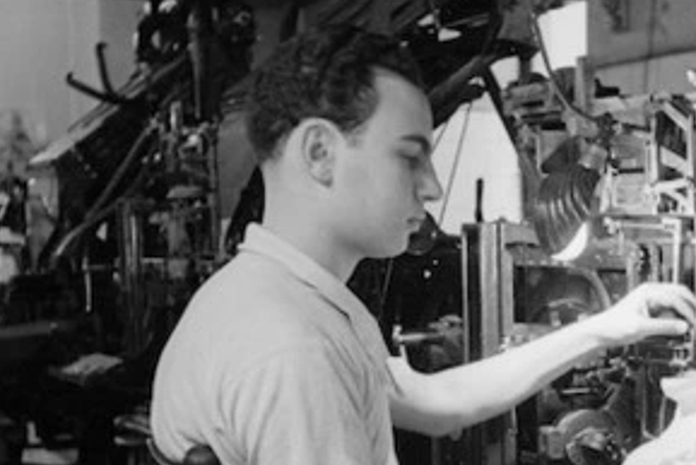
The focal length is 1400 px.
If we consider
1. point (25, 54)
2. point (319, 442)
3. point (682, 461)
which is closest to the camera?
point (319, 442)

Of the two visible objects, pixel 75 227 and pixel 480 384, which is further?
pixel 75 227

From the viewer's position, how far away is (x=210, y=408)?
180cm

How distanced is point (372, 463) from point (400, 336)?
159 centimetres

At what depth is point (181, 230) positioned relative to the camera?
531 cm

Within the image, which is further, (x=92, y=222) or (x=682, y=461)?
(x=92, y=222)

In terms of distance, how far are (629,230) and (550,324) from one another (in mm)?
275

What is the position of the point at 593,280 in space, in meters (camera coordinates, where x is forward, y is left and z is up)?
(2.82, -0.50, -0.10)

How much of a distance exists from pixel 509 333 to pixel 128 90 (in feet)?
14.2

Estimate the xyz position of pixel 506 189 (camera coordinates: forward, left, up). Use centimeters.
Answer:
(540, -61, 17)

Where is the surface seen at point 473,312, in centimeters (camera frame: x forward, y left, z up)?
(294, -26, -17)

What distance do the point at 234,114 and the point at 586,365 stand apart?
2.66 metres

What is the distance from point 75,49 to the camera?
8.67m

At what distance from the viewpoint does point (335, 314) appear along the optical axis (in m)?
1.90

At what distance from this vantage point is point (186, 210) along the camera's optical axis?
5210 millimetres

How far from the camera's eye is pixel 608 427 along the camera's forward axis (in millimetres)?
2639

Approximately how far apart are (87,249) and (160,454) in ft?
16.2

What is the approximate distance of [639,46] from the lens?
5401 mm

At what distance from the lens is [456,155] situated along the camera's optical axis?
522 centimetres

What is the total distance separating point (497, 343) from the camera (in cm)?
289

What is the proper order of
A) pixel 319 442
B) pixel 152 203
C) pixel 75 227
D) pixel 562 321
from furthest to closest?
pixel 75 227 → pixel 152 203 → pixel 562 321 → pixel 319 442

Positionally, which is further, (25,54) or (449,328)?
(25,54)

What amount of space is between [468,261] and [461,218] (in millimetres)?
2767
